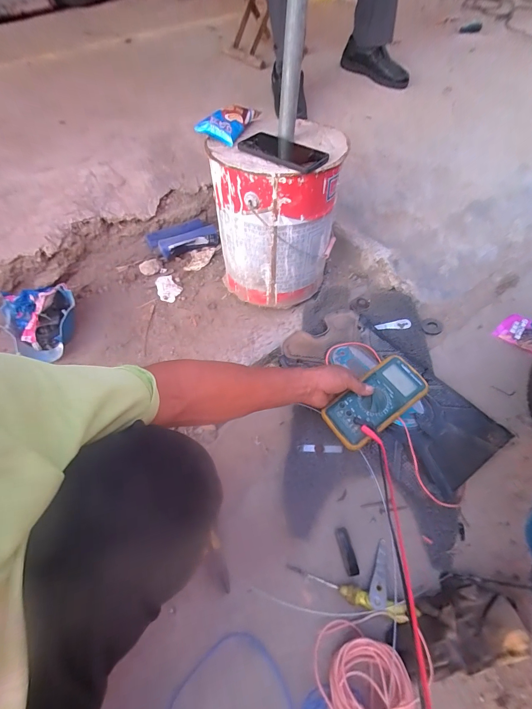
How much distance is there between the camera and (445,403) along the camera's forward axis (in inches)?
24.83

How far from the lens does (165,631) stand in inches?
19.32

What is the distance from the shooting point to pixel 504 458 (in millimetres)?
600

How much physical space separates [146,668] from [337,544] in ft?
1.113

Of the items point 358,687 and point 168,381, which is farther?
point 358,687

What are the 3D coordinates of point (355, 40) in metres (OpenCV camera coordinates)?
(0.338, -1.190, 1.193)

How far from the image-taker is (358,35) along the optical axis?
117.7cm

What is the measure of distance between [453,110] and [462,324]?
0.962 m

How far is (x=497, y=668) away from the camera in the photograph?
434 mm

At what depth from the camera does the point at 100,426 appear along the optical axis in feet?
0.872

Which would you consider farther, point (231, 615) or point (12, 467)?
point (231, 615)

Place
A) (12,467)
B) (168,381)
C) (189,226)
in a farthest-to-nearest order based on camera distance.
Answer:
1. (189,226)
2. (168,381)
3. (12,467)

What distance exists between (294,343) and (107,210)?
2.342ft

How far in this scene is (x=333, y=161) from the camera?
1.922 feet

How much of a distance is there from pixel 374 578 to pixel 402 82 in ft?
5.439

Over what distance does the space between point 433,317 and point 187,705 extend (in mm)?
883

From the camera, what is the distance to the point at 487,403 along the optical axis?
2.176 ft

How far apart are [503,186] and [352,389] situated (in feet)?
3.217

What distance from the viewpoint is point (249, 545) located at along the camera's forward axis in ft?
1.765

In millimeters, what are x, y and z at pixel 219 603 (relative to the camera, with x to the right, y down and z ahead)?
(-74, 396, 500)

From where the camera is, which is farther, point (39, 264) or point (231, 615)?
point (39, 264)

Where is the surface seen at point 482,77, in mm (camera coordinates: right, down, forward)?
(899, -1151, 1308)

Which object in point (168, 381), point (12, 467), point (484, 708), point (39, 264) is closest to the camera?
point (12, 467)
